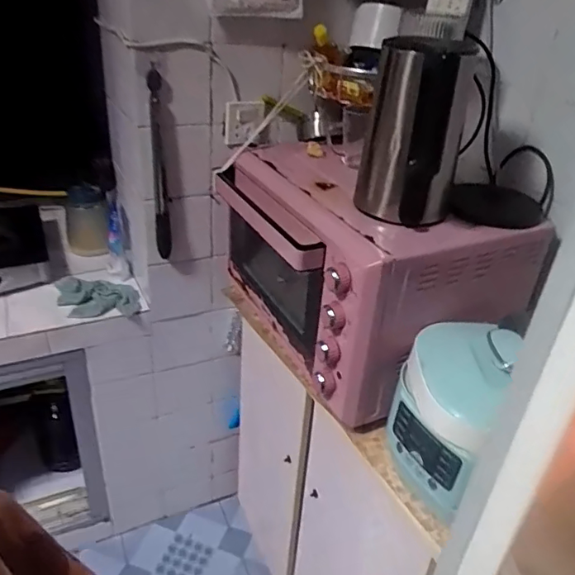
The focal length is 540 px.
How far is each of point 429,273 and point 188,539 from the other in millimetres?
1182

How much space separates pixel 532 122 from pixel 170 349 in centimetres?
92.7

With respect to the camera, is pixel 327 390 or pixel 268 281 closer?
pixel 327 390

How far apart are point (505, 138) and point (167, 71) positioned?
0.744 meters

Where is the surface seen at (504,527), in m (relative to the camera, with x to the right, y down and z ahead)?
(0.146, 0.161, 0.359)

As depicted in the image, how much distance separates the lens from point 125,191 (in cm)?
120.3

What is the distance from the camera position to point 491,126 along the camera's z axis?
0.960 meters

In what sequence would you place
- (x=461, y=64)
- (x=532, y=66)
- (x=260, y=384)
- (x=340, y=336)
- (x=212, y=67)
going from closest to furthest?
(x=461, y=64)
(x=340, y=336)
(x=532, y=66)
(x=212, y=67)
(x=260, y=384)

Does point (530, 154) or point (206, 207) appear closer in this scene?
point (530, 154)

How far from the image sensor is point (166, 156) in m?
1.055

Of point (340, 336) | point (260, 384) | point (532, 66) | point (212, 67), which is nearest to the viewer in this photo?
point (340, 336)

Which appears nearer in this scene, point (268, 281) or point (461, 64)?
point (461, 64)

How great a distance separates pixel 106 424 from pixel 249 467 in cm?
41.3

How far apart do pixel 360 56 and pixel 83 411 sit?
110.1 cm

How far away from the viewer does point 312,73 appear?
105.4 centimetres

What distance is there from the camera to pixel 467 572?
39.1 centimetres

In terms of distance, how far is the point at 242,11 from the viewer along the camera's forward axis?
103.3cm

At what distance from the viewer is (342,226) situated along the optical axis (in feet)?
2.615

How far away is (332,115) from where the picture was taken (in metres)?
1.075

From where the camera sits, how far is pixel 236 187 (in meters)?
0.992

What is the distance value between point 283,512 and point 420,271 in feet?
3.602

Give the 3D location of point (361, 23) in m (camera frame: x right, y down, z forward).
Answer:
(0.154, -0.550, 1.115)

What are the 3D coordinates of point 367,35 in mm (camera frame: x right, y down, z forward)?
(173, -547, 1160)
